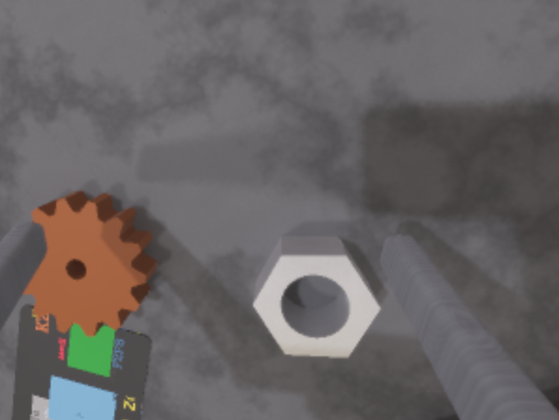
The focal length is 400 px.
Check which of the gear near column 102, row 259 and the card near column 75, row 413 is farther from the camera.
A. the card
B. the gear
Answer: A
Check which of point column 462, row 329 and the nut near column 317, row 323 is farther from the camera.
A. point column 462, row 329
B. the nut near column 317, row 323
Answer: B
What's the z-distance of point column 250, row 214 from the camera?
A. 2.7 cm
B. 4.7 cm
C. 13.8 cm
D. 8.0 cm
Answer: C
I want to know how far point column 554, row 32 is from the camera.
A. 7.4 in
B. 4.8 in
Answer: B
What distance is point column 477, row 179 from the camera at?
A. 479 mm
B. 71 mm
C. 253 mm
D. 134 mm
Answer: D
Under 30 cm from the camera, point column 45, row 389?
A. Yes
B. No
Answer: A
